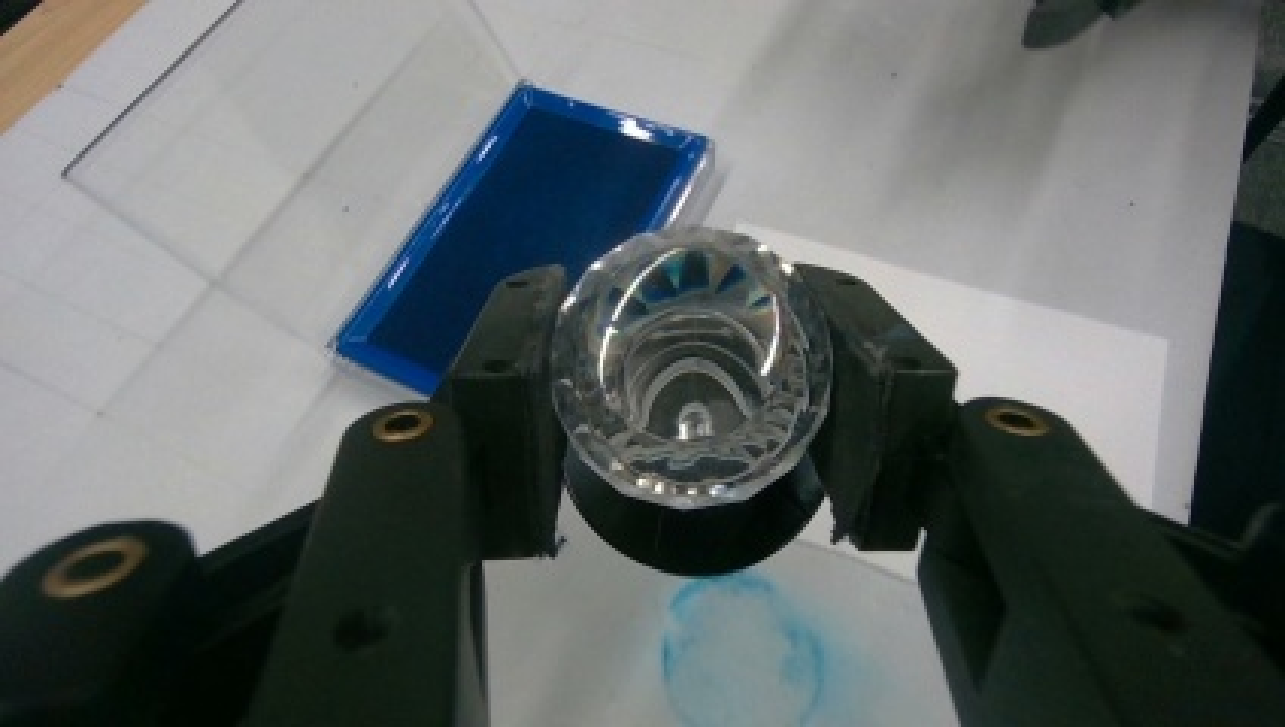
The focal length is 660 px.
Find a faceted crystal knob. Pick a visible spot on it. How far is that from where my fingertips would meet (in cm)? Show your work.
Where the fingertips would meet: at (672, 336), depth ≈ 10.8 cm
Faceted crystal knob: at (689, 361), depth ≈ 10.2 cm
Forward = object depth − fingertip depth = 10.2 − 10.8 = -0.6 cm
Right of the fingertips ≈ 0.2 cm
Down from the fingertips ≈ 0.4 cm
Distance = √(forward² + right² + down²) = √((-0.6)² + 0.2² + 0.4²) = 0.7 cm
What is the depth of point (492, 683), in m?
0.188
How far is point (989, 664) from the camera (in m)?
0.067
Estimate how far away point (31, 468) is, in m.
0.230
